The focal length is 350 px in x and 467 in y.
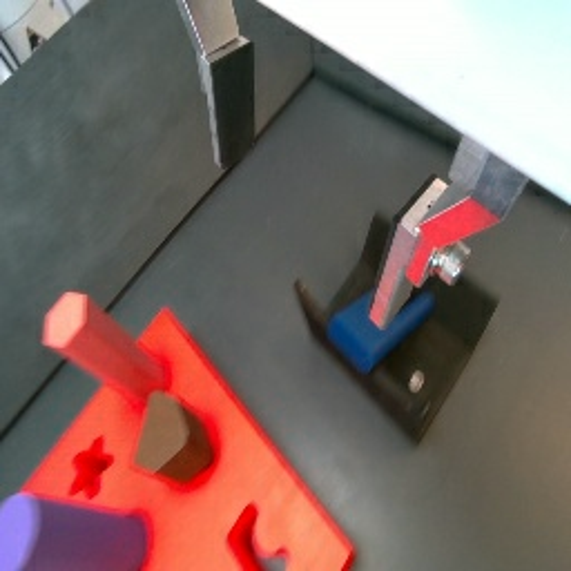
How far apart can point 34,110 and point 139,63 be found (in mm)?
122

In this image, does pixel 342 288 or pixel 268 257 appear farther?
pixel 268 257

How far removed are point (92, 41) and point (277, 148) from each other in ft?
0.769

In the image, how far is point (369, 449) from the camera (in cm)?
29.1

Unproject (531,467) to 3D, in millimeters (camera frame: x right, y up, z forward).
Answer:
(188, -100, 256)

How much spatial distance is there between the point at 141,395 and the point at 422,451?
232 mm

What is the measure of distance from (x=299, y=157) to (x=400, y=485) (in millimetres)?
302

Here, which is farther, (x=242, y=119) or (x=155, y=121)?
(x=155, y=121)

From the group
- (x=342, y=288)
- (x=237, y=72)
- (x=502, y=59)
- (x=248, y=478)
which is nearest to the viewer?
(x=502, y=59)

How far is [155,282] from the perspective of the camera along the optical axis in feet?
1.400

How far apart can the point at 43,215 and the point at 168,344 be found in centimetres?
20.6

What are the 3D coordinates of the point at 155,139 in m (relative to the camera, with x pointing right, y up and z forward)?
(-0.152, 0.137, 0.427)

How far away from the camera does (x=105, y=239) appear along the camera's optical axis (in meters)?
0.417

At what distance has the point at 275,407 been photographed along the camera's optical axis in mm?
327

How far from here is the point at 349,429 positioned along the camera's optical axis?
30.1 centimetres

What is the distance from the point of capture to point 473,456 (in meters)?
0.269

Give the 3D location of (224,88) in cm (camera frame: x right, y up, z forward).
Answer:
(-2.0, 5.4, 12.4)

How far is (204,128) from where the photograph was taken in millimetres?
444

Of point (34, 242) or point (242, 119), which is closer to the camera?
point (242, 119)

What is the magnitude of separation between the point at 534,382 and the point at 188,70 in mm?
439

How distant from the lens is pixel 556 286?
301 millimetres

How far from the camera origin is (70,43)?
0.392 m

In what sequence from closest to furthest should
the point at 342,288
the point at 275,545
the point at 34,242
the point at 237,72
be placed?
the point at 237,72 → the point at 275,545 → the point at 342,288 → the point at 34,242
